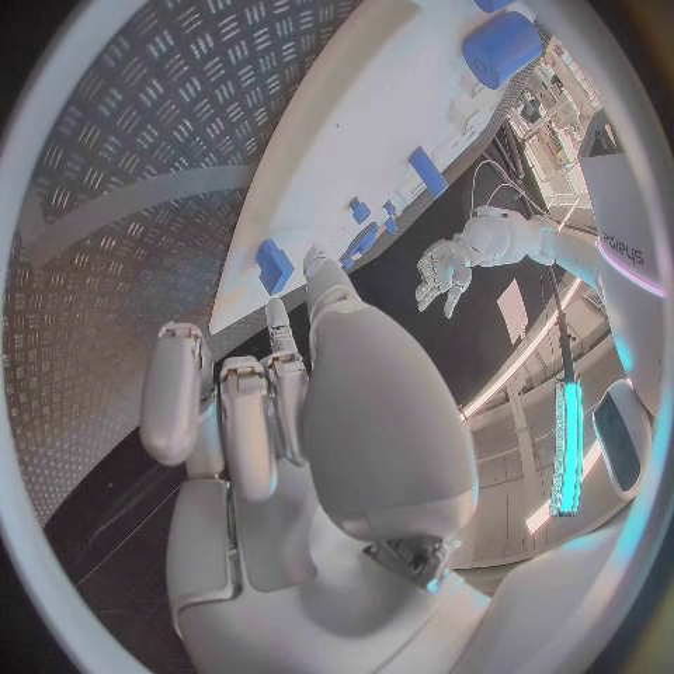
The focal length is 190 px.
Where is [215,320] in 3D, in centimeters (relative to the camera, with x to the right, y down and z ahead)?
(-10.2, -1.1, 15.0)

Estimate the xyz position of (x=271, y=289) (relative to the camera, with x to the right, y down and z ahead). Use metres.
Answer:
(-0.039, -0.025, 0.122)

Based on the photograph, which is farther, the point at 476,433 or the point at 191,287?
the point at 476,433

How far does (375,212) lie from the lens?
0.25m

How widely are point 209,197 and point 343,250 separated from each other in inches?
9.51

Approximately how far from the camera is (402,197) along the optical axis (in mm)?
251

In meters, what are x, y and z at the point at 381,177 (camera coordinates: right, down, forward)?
(0.041, -0.103, 0.129)

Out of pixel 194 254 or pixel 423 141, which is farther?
pixel 423 141

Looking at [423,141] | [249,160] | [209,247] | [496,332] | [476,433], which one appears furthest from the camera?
[476,433]

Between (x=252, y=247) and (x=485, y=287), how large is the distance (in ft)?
4.46

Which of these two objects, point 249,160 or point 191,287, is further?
point 191,287

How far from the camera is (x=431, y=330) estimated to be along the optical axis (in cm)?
108.6

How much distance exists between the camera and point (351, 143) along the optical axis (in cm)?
7.6

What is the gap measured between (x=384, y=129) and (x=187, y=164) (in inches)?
3.83

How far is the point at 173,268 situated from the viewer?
7.7 cm

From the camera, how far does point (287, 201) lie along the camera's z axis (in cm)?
8.3

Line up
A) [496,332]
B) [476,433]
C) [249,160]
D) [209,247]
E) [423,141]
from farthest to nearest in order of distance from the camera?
[476,433] → [496,332] → [423,141] → [209,247] → [249,160]

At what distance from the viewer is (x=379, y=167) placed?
11.4 centimetres

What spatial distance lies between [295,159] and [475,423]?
11.908ft

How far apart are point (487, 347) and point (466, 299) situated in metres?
0.31

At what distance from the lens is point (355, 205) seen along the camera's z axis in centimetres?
12.8

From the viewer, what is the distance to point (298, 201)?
0.292ft
